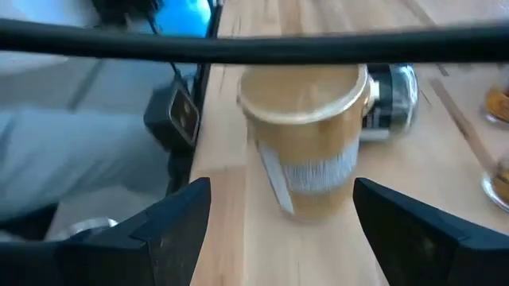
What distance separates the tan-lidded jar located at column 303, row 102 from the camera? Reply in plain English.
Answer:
Roughly 4.3 inches.
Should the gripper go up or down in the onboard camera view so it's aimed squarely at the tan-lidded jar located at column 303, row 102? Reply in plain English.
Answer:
It has to go up to point at the tan-lidded jar located at column 303, row 102.
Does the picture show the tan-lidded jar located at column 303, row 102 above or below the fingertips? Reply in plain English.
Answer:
In the picture, the tan-lidded jar located at column 303, row 102 is above the fingertips.
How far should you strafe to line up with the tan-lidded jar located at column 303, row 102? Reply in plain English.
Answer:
0.3 inches to the right.
